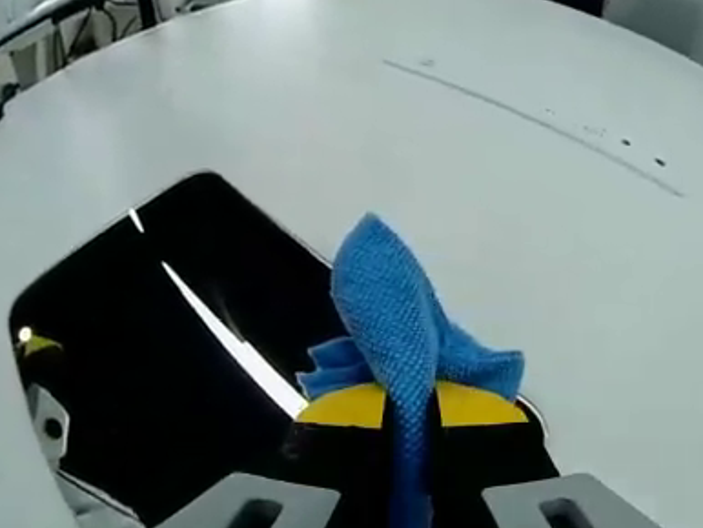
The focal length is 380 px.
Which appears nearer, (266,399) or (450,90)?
(266,399)

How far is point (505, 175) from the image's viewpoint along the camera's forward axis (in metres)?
0.22

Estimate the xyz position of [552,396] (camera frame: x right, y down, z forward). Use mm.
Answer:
(77, 55, 131)

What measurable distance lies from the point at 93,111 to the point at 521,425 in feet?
1.38

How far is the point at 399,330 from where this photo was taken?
0.11m

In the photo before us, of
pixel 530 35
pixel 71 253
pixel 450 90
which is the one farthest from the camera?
pixel 530 35

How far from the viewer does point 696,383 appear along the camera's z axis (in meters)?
0.12

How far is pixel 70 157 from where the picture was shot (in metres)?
0.25

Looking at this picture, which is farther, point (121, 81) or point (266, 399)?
point (121, 81)

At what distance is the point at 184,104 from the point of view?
29.3 cm

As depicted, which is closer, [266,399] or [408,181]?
[266,399]

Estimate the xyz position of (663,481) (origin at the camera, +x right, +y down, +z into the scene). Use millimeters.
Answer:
(120, 96, 98)

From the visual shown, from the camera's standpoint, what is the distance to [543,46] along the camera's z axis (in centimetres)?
38.9

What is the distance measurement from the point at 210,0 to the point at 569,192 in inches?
118.88

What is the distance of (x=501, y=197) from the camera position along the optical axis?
20.5 cm

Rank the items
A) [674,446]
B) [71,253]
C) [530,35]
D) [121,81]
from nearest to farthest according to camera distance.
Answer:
[674,446], [71,253], [121,81], [530,35]

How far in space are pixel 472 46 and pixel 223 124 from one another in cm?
29.3

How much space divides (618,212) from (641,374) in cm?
11.0

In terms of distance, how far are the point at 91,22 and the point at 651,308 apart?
13.175 feet

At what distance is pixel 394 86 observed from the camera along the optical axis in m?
0.30

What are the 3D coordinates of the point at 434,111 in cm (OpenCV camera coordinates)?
(6.2, -11.4, 26.8)

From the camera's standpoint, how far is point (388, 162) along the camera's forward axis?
0.23 m
